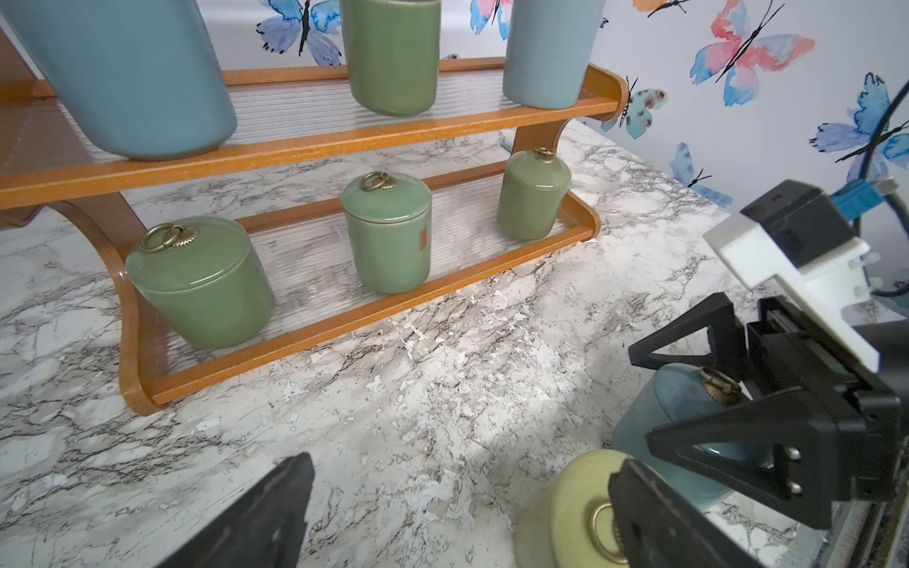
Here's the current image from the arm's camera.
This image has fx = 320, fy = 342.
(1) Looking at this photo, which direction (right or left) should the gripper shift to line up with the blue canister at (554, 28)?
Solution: Right
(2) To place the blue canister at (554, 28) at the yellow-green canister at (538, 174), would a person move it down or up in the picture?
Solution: Down
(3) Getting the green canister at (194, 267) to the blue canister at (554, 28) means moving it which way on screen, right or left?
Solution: Right
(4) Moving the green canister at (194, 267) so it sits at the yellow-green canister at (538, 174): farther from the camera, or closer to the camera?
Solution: Farther
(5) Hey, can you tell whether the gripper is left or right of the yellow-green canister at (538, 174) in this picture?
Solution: Left
